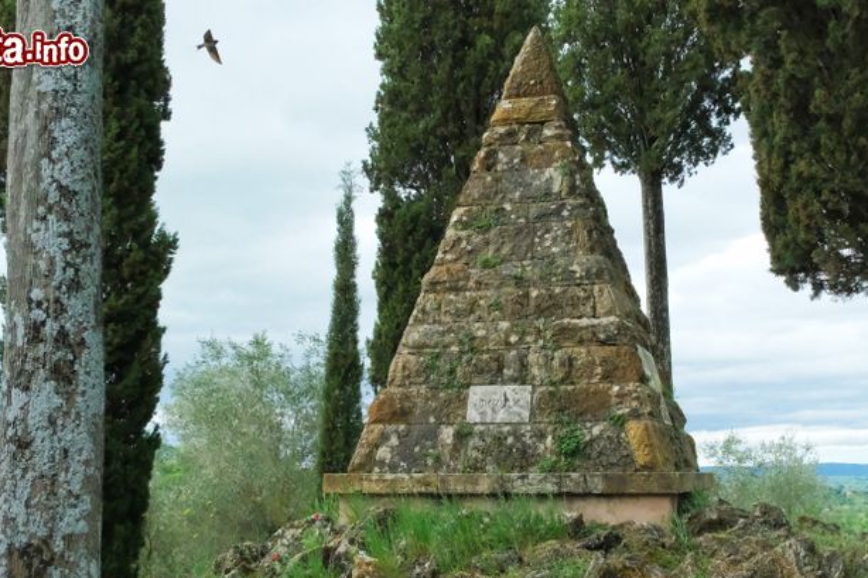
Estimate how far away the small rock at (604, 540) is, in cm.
794.3
